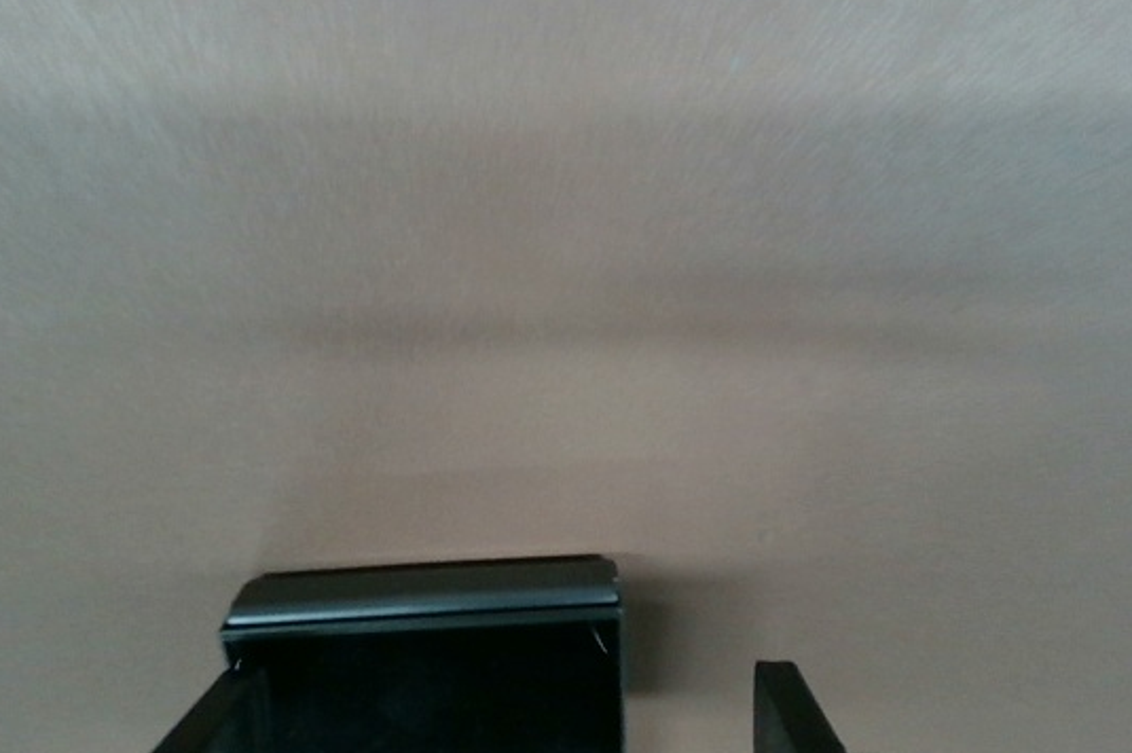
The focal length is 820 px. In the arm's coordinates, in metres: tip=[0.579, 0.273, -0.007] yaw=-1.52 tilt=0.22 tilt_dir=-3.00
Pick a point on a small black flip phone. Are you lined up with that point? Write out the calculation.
Small black flip phone: pixel (434, 701)
Where the gripper would land: (515, 680)
Error right in the picture: about -0.014 m
Error up in the picture: about 0.007 m (measured in the arm's xy plane; from this camera angle, the point appears below the landing spot)
Picture right, in the arm's axes = (cos(yaw), sin(yaw)) = (cos(-1.52), sin(-1.52)) = (0.051, -0.999)
Picture up, in the arm's axes = (-sin(yaw), cos(yaw)) = (0.999, 0.051)
Move = error right * picture right + error up * picture up = -0.014 * (0.051, -0.999) + 0.007 * (0.999, 0.051) = (0.006, 0.014) m
New position = tip + move = (0.579, 0.273) + (0.006, 0.014) = (0.585, 0.287) m
Length of the move = sqrt(0.006^2 + 0.014^2) = 0.015 m
Lined up (within 0.02 m)? 0.015 < 0.02, so yes
